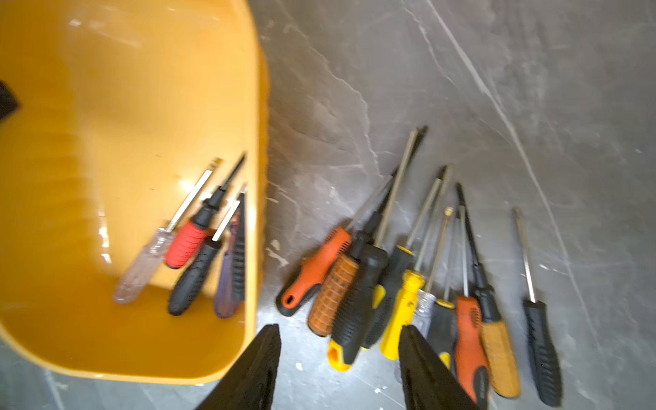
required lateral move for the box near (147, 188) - Left.
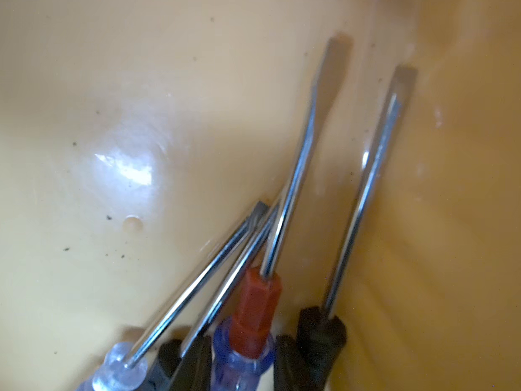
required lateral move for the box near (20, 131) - Left.
